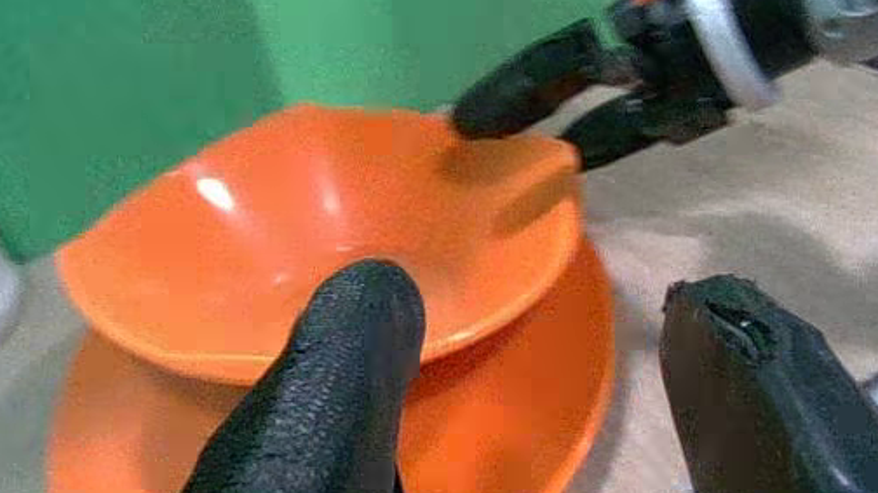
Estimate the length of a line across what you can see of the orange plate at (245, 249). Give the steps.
Actual size ≈ 19.0 cm
Opposite edges: (61, 274), (579, 204)
Apparent size = √((579 - 61)² + (274 - 204)²) = 523 px
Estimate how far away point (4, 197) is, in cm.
38.3
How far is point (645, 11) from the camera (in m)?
0.248
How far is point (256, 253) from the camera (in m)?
0.322
